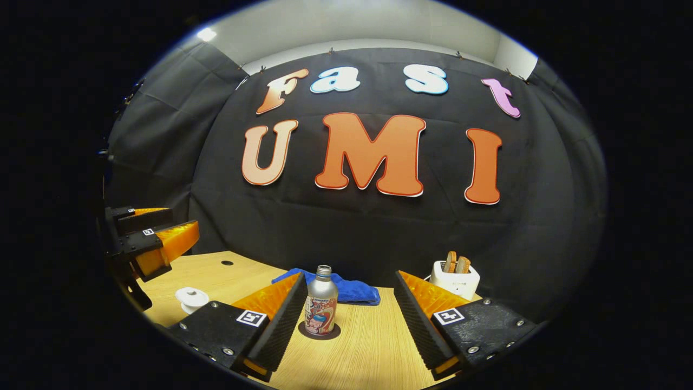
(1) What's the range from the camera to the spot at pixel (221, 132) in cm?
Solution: The z-distance from the camera to the spot at pixel (221, 132) is 67.3cm.
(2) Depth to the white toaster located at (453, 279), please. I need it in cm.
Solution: From the lens, the white toaster located at (453, 279) is about 30.7cm away.
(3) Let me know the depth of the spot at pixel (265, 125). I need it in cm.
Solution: The spot at pixel (265, 125) is at a depth of 62.0cm.
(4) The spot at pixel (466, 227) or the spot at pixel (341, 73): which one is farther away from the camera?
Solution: In terms of distance to the camera, between the spot at pixel (466, 227) and the spot at pixel (341, 73) the larger belongs to the spot at pixel (341, 73).
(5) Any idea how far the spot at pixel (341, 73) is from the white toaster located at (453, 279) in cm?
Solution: From the spot at pixel (341, 73) to the white toaster located at (453, 279) it is 95.6cm.
